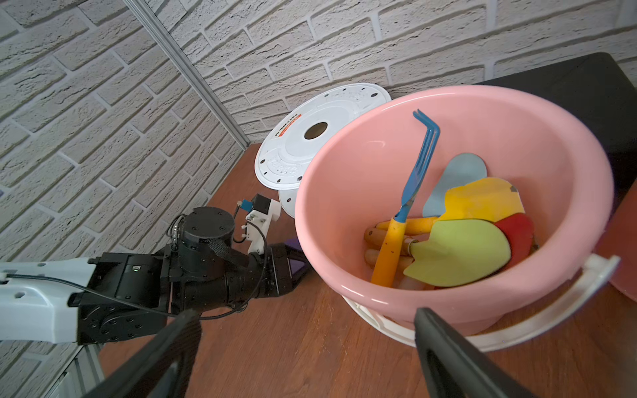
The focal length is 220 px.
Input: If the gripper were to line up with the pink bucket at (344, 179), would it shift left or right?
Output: right
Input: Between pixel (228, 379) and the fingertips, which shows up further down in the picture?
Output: pixel (228, 379)
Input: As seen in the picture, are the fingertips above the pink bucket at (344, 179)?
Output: no
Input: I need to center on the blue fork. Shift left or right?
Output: right
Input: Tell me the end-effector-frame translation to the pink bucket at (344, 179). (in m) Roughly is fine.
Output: 0.04 to the right, 0.02 down, 0.20 forward
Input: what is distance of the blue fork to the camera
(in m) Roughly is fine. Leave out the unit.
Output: 0.24
